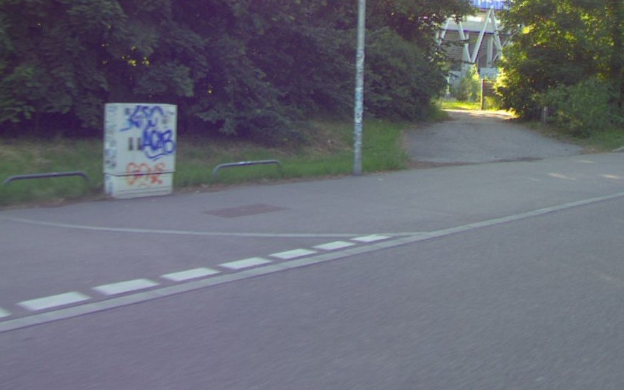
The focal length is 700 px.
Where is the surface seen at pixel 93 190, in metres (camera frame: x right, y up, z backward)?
(-3.40, 0.04, -10.54)

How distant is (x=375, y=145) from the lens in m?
20.1

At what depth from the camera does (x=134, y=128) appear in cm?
1065

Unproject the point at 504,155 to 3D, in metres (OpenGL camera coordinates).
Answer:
(5.40, 1.14, -21.05)

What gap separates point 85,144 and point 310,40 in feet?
29.0

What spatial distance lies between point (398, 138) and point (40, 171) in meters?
13.4

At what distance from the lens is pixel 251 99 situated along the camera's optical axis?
1866 centimetres

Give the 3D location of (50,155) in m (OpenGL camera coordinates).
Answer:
(-5.34, 0.74, -13.65)

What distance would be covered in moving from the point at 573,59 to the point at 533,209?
23047 millimetres

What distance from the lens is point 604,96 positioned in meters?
28.9

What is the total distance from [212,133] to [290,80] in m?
5.07

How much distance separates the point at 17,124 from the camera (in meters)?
15.4

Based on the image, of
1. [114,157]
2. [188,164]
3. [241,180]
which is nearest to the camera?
[114,157]

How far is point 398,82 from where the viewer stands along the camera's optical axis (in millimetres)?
28218

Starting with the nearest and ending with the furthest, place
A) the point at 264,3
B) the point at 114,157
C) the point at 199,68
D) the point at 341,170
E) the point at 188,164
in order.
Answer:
the point at 114,157 → the point at 188,164 → the point at 341,170 → the point at 264,3 → the point at 199,68

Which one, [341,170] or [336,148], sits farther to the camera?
[336,148]

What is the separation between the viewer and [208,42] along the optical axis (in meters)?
17.4

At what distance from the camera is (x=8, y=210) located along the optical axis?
9054 millimetres

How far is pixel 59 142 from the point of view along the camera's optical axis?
14507mm

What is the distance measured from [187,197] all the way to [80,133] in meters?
7.17

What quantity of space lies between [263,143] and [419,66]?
42.3 ft

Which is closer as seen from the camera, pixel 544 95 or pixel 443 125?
pixel 443 125

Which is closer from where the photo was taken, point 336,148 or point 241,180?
point 241,180
